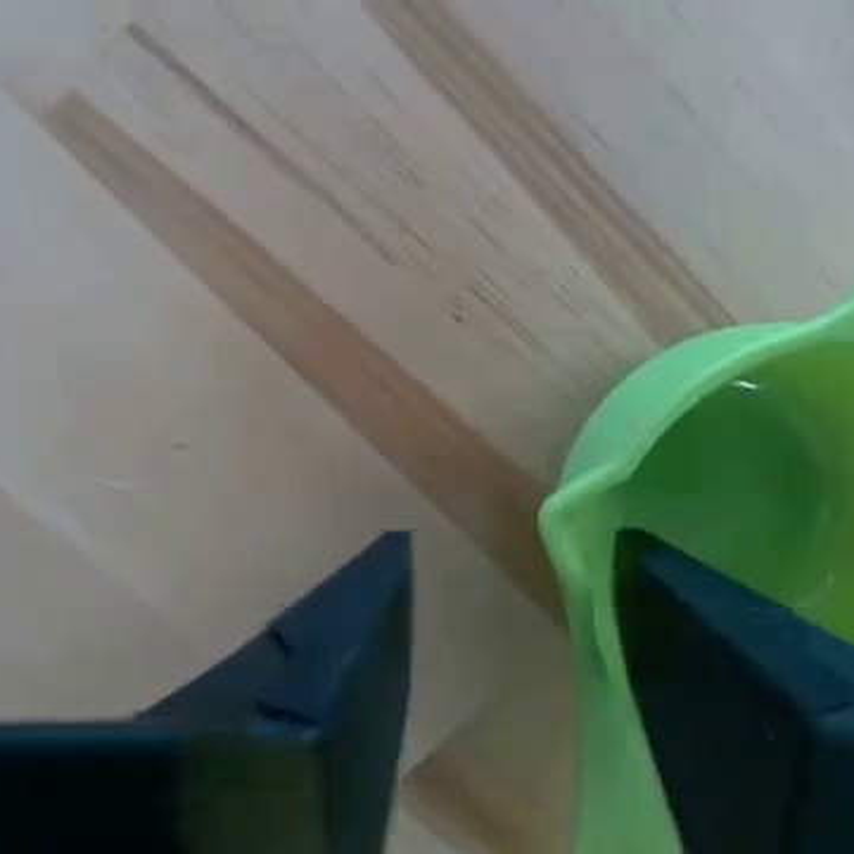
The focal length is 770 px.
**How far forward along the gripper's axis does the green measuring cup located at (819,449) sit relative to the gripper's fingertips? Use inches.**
approximately 0.8 in

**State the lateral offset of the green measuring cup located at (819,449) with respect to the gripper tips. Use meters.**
0.049 m to the right

